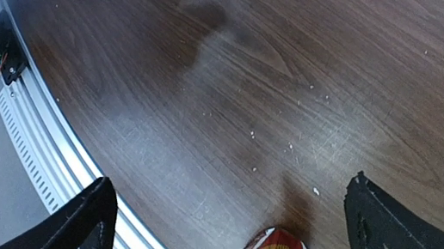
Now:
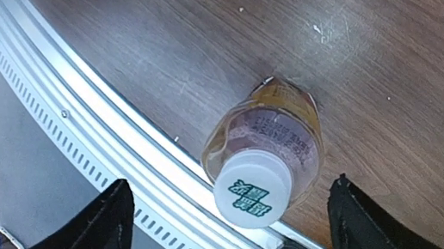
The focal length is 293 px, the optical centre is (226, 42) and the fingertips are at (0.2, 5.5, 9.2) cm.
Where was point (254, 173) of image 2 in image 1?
out of view
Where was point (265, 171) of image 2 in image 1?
out of view
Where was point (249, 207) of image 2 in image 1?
out of view
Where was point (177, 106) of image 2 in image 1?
[189, 237]
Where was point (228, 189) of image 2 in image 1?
out of view
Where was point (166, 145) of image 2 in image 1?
out of view
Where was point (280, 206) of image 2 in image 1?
out of view
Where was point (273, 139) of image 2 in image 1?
out of view
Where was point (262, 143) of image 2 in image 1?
out of view
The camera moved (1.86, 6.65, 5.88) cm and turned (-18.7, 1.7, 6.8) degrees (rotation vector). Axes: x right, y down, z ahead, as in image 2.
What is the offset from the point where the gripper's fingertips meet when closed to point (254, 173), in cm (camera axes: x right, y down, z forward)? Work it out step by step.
In image 1: out of view, so can't triangulate
Depth by eye ≈ 9.6 cm
Right of the camera ≈ 1.0 cm
Down from the camera ≈ 4.6 cm
From the fingertips = (right, down, depth) - fingertips = (1.0, 4.6, 9.6) - (0.2, 5.5, 9.2) = (0.8, -0.9, 0.4) cm
Between the fingers? maybe
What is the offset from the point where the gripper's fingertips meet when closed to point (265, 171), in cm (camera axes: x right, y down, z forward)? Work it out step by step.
In image 1: out of view, so can't triangulate
Depth by eye ≈ 9.6 cm
Right of the camera ≈ 1.4 cm
Down from the camera ≈ 4.6 cm
From the fingertips = (right, down, depth) - fingertips = (1.4, 4.6, 9.6) - (0.2, 5.5, 9.2) = (1.2, -0.9, 0.4) cm
Between the fingers? maybe
